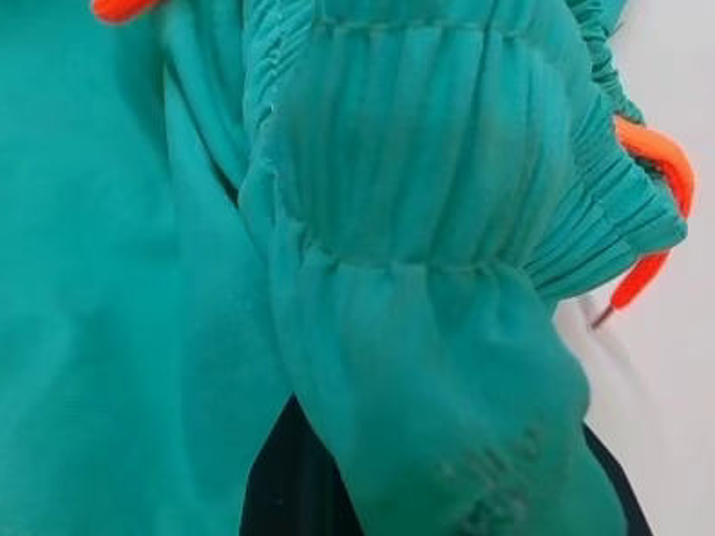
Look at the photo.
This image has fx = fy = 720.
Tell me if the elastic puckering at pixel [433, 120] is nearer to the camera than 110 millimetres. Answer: yes
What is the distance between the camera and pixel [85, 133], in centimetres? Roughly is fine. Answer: 12 centimetres
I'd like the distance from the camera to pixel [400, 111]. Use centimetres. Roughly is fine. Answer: 6 centimetres
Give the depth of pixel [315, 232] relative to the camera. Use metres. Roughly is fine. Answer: 0.06 metres
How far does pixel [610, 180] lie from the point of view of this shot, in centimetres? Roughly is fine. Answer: 9 centimetres
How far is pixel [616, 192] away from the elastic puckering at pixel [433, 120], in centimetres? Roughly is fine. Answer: 4 centimetres
